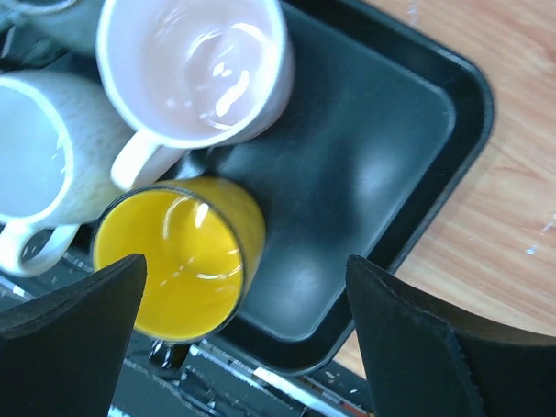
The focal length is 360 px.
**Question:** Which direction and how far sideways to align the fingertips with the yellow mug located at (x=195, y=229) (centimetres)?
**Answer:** 4.0 centimetres to the left

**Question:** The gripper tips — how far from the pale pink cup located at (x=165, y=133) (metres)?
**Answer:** around 0.076 metres

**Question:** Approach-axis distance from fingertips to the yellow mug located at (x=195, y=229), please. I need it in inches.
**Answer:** around 3.2 inches

